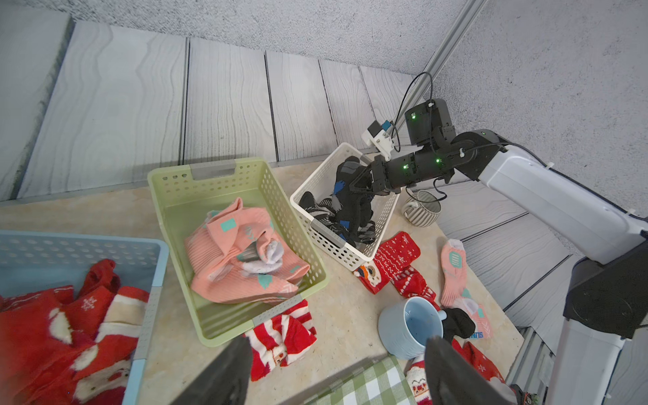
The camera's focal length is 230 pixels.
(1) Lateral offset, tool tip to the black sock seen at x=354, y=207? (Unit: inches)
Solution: To line the gripper up with the black sock seen at x=354, y=207, it needs to move 2.0 in to the right.
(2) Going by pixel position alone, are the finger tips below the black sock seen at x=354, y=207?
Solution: Yes.
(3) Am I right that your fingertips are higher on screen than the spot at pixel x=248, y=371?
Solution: Yes.
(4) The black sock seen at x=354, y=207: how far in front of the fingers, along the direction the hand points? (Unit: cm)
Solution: The gripper's remaining advance to be level with the black sock seen at x=354, y=207 is 38.9 cm.
